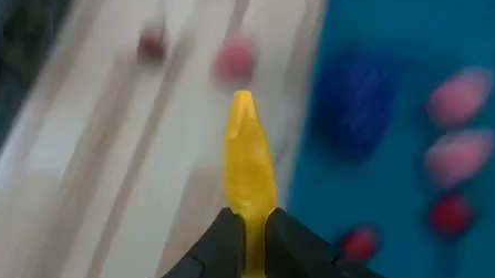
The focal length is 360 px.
How far does the hand need to go straight ahead to be even with the pink fruit at x=457, y=155 (millimetres)? Just the number. 101
sideways move needed to align with the pink fruit at x=457, y=155 (millimetres)? right by 130
